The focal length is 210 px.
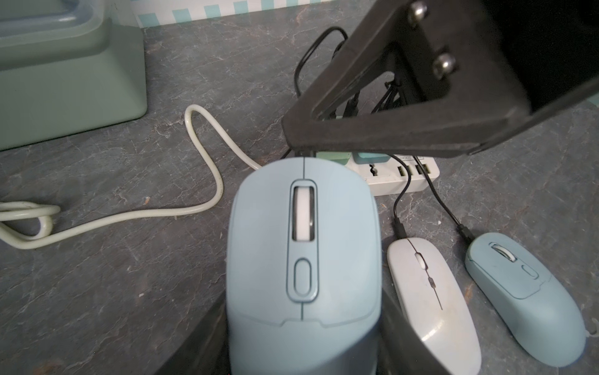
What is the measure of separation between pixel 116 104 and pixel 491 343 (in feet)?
1.444

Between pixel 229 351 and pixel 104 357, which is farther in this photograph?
pixel 104 357

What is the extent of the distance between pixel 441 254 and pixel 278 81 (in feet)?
1.003

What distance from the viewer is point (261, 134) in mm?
280

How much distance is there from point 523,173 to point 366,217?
347 mm

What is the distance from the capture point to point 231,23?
0.400 meters

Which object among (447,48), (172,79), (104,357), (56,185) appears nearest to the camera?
(447,48)

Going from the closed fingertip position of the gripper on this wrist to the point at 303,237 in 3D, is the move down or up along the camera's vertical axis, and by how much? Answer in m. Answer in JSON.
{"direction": "up", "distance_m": 0.033}

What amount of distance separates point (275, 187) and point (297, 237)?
20mm

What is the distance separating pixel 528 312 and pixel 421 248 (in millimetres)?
90

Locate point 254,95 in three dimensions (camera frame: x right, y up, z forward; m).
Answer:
(-0.072, 0.121, 0.313)

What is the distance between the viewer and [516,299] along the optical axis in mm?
181

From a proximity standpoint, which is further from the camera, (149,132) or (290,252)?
(149,132)

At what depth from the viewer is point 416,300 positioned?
0.590ft

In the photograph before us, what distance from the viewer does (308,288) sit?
0.065 m

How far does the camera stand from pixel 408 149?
0.242 ft

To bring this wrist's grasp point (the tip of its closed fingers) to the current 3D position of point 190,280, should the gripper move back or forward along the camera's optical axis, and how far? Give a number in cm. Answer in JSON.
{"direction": "forward", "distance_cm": 9.9}

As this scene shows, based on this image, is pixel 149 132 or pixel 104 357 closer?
pixel 104 357

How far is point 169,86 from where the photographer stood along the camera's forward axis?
1.010 feet

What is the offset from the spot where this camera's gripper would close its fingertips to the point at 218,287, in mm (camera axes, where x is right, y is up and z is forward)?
(-78, -41, 98)

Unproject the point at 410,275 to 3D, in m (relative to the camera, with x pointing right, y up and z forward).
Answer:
(0.098, -0.080, 0.191)

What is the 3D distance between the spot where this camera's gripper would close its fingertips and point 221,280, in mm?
132

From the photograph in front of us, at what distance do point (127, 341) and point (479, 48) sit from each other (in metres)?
0.275

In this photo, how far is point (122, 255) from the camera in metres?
0.200

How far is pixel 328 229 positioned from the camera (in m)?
0.072

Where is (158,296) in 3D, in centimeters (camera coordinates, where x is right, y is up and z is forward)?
(-12.9, -9.6, 18.7)

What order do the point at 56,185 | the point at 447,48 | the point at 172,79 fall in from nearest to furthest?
the point at 447,48
the point at 56,185
the point at 172,79
